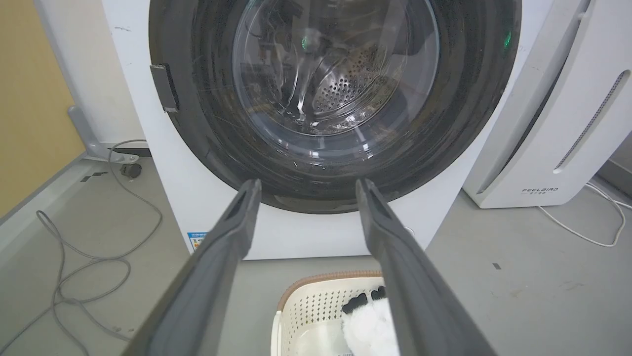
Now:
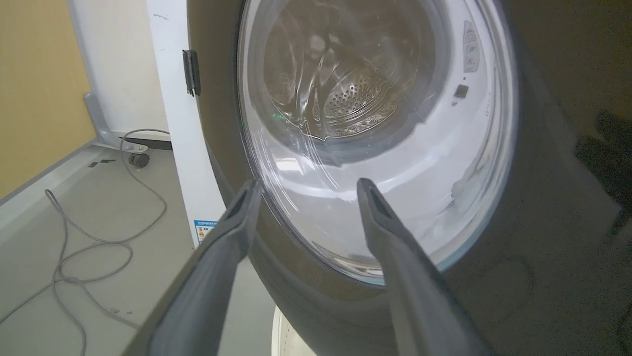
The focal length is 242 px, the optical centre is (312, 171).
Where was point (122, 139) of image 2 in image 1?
[111, 150]
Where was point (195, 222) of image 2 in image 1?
[189, 234]
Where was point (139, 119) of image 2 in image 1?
[128, 128]
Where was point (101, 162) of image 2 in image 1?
[94, 175]
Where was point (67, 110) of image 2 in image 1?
[52, 126]
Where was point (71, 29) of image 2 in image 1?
[47, 43]
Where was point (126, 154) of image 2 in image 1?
[116, 166]
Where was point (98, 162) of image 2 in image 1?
[91, 176]
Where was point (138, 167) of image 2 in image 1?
[130, 178]
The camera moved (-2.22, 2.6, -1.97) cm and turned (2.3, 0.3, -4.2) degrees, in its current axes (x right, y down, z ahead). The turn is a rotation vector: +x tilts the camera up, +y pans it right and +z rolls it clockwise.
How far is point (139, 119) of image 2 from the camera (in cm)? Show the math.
Same point in image 1: (128, 128)
Lens distortion: small
Without the rotation = (128, 128) rotated by (-2.3, -0.3, 4.2) degrees = (131, 124)
Parallax in x = 131 − 139 = -8 px, too small to triangulate
Estimated depth ≈ 94.5 cm
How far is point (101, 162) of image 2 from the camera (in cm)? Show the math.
Same point in image 1: (94, 175)
Lens distortion: too large to triangulate
Estimated depth ≈ 91.9 cm
